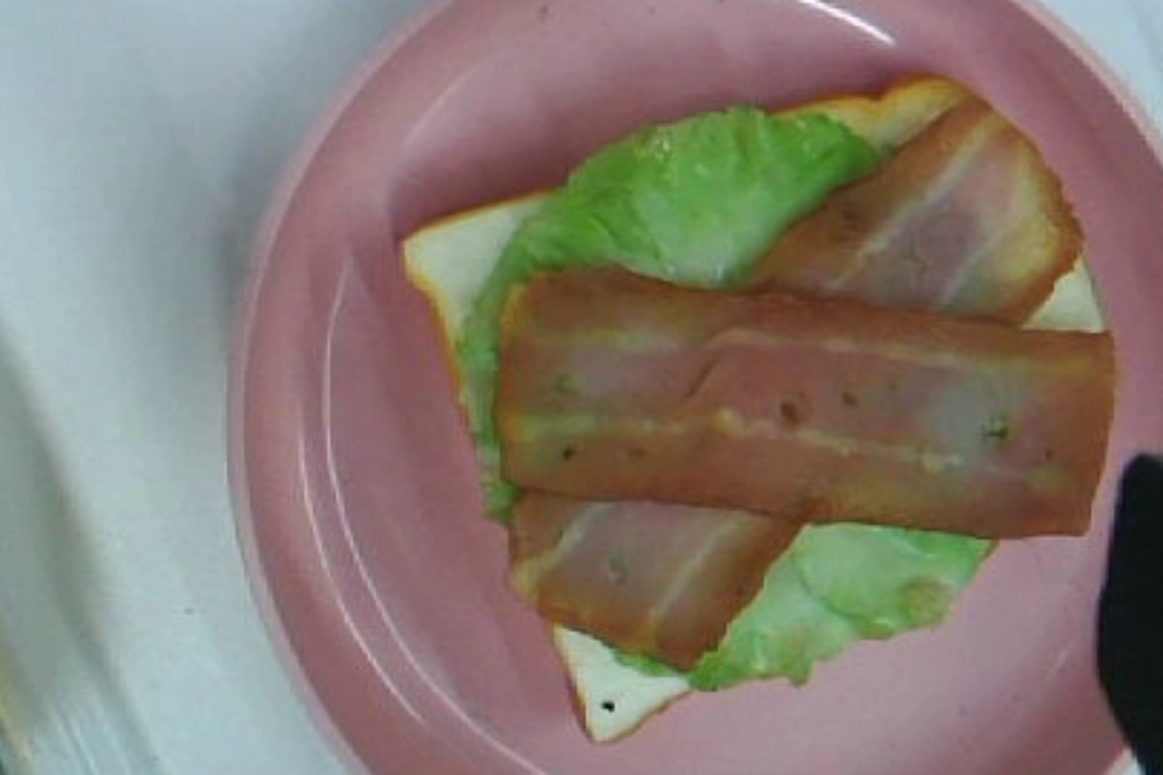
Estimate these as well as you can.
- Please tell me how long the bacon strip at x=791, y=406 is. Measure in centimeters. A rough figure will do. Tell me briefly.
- The estimated length of the bacon strip at x=791, y=406 is 12 centimeters.
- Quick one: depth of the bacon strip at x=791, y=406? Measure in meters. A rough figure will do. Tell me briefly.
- The z-distance from the camera to the bacon strip at x=791, y=406 is 0.28 meters.
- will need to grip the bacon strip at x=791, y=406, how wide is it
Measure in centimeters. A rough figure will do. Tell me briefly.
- Edge to edge, the bacon strip at x=791, y=406 spans 4 centimeters.
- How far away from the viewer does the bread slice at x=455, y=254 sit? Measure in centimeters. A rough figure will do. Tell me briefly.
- The bread slice at x=455, y=254 lies at roughly 28 centimeters from the camera.
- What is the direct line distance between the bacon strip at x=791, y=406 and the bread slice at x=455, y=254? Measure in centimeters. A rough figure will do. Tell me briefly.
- Straight-line distance, the bacon strip at x=791, y=406 to the bread slice at x=455, y=254: 7 centimeters.
